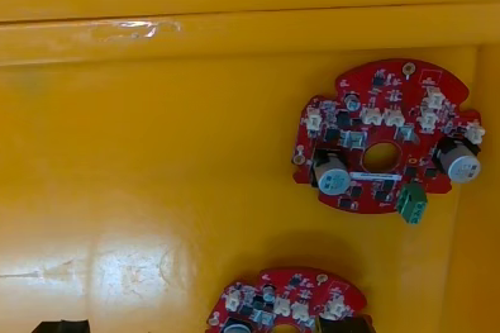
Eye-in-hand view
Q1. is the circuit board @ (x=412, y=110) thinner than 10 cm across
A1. Yes

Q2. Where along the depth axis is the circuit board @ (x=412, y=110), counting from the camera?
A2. 240 mm.

